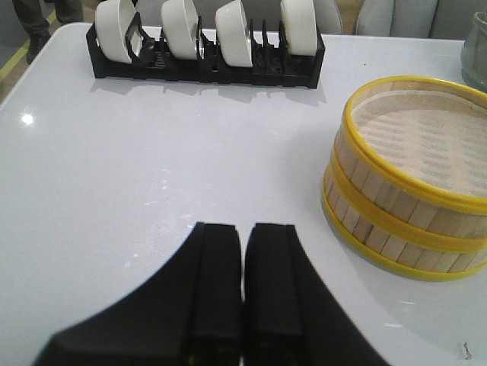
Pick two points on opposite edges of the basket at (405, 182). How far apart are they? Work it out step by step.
Actual span ~ 23.0 cm
Edges: (404, 76), (404, 274)
Span in pixels = 274 - 76 = 198 px
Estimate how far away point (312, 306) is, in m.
0.08
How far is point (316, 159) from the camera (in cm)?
55.0
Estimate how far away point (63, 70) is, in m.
0.68
